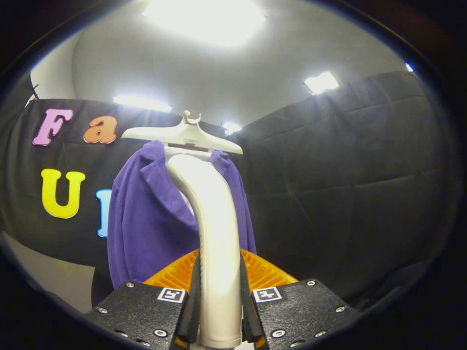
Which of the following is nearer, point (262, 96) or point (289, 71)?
point (289, 71)

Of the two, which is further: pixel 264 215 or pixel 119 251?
pixel 264 215

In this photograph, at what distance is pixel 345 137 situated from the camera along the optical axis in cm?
58.6

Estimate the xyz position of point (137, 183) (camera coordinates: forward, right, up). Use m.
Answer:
(0.300, -0.207, -0.019)

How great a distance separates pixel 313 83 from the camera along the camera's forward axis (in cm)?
188.4

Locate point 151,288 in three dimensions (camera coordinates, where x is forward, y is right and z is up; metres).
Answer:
(0.057, -0.044, -0.071)

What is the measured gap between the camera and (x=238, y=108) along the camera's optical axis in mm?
2895

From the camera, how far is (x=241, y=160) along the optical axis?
115.0 centimetres

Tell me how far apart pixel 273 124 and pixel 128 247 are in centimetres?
102.8

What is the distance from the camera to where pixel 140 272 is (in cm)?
23.7

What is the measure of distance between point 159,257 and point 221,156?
33.8cm

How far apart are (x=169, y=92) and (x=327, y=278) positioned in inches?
122.58

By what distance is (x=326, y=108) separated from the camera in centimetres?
66.8

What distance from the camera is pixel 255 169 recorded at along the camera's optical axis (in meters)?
1.02

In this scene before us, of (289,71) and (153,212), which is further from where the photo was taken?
(289,71)

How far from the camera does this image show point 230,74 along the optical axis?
190.1 centimetres

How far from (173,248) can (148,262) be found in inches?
2.82
